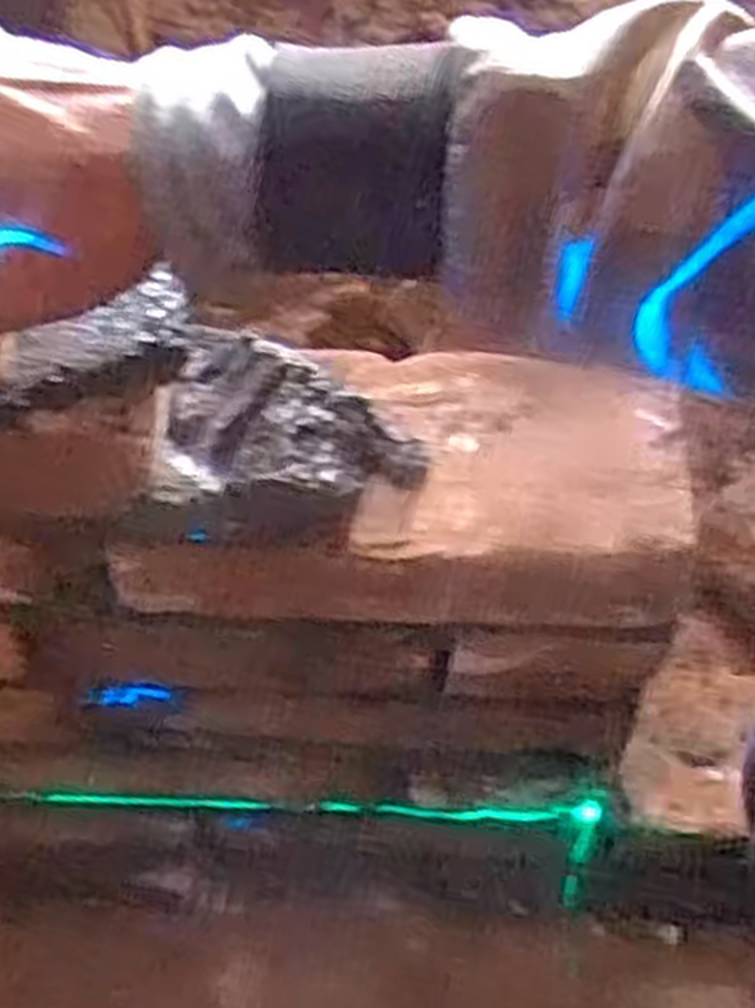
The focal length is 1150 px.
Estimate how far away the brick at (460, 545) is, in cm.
48.8
